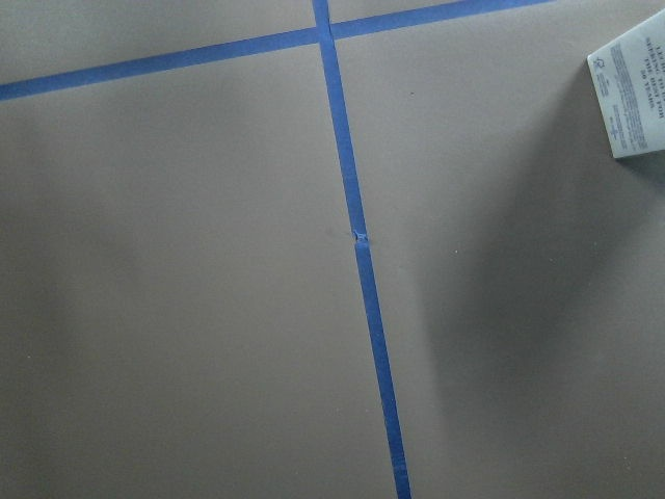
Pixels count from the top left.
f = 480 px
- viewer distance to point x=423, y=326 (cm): 33.4
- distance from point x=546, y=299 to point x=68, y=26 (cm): 36.6
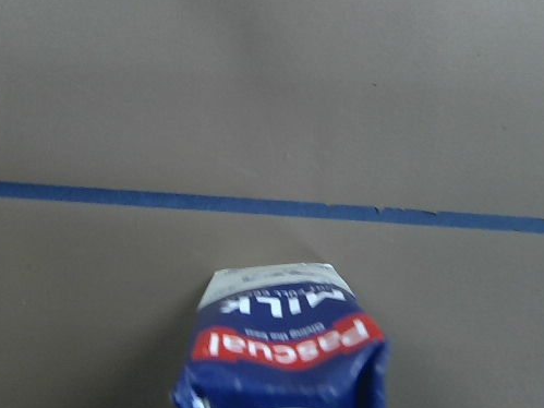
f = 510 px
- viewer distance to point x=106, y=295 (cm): 32.4
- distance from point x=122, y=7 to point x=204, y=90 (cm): 7.4
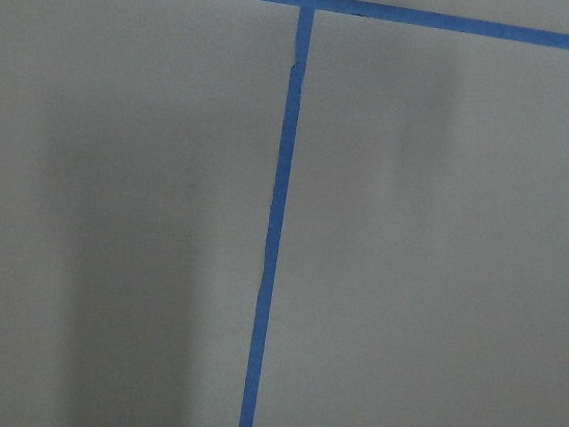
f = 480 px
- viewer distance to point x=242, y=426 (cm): 35.8
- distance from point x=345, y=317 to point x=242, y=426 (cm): 11.2
